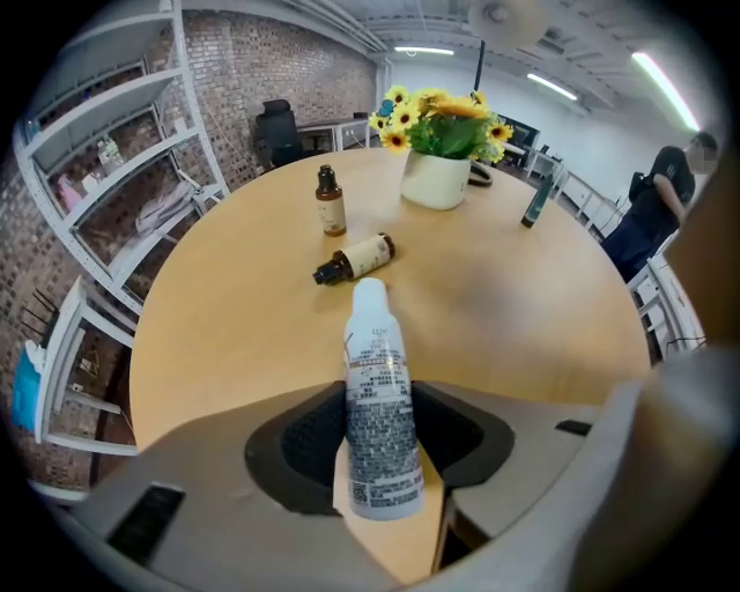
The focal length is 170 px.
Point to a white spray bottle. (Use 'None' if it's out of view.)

(x=376, y=393)

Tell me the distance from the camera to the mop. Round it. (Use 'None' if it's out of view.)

None

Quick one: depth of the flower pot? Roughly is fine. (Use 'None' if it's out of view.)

About 223mm.

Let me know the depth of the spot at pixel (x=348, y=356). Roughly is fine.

About 98mm.

